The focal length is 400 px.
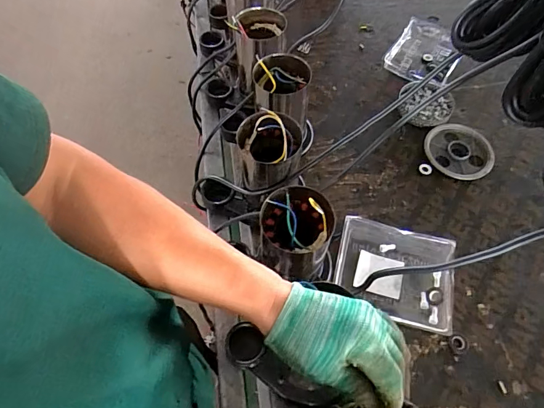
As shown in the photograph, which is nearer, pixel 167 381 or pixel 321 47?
pixel 167 381

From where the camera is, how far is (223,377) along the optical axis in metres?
0.559

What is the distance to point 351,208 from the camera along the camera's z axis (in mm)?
686

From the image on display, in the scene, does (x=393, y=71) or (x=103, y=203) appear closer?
(x=103, y=203)

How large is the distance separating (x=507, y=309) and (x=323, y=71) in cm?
55.3

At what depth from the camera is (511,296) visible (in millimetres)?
609

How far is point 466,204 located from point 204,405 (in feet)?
1.709

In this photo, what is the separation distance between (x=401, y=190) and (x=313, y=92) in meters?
0.276

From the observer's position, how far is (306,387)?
20.57 inches

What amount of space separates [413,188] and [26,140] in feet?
1.950

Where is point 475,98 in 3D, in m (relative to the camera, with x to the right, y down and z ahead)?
(0.440, -0.228, 0.833)

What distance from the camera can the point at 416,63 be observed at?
0.872 m

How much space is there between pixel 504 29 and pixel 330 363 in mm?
363

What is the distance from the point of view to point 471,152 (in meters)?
0.732

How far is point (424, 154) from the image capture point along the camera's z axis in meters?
0.742

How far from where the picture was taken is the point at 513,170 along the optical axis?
0.724 metres

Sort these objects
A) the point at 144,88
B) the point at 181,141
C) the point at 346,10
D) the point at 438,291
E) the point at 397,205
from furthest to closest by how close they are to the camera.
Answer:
the point at 144,88
the point at 181,141
the point at 346,10
the point at 397,205
the point at 438,291

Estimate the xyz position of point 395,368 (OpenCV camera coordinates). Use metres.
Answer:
(0.105, 0.139, 0.347)

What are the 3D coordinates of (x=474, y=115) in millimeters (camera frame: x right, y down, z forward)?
(418, -185, 802)

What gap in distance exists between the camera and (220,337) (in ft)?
1.913

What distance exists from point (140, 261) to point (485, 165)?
632mm

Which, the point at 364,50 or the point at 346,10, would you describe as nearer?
the point at 364,50

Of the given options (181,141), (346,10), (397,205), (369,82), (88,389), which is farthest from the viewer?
(181,141)
